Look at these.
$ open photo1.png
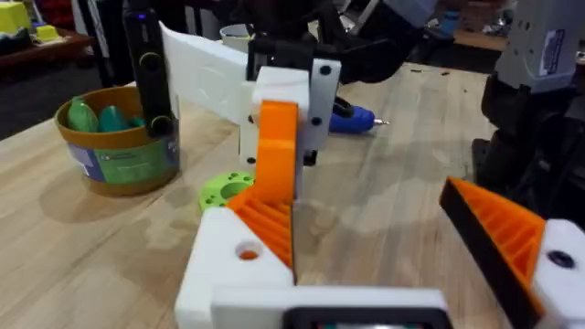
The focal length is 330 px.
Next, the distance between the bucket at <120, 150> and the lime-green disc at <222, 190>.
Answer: 125 mm or so.
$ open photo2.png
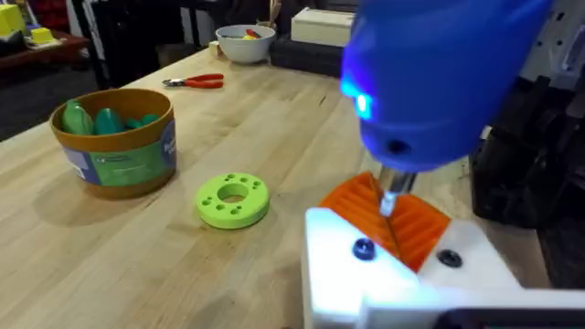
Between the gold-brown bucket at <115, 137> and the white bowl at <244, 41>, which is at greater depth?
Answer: That would be the white bowl.
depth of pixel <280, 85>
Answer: It's about 756 mm away.
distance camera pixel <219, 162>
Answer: Approximately 500 mm.
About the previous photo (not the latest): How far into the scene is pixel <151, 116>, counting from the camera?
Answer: Looks like 321 mm.
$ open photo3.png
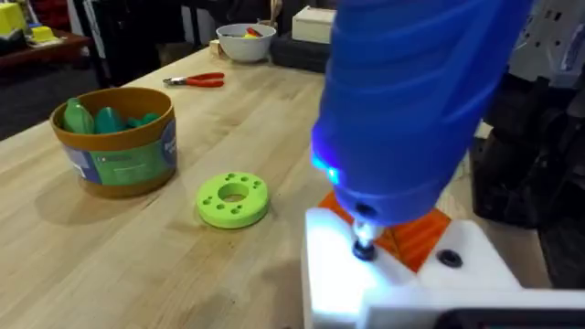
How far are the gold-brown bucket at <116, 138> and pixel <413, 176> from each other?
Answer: It's about 347 mm.
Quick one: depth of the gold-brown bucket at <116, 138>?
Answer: Estimated at 366 mm.
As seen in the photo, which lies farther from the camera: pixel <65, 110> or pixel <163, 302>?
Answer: Pixel <65, 110>, it's more distant.
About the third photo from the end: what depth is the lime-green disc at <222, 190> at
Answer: It's about 418 mm away.
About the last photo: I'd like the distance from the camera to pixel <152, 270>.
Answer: 338 mm.
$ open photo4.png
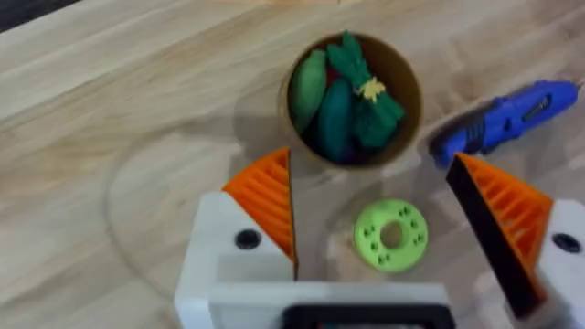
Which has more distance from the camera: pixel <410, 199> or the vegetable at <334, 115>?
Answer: I think pixel <410, 199>.
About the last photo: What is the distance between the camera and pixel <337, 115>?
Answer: Roughly 341 mm from the viewpoint.
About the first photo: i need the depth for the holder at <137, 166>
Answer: Maybe 401 mm.
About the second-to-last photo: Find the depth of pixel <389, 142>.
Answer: It's 104 mm away.
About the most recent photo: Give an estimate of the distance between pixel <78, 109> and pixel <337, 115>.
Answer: Approximately 308 mm.
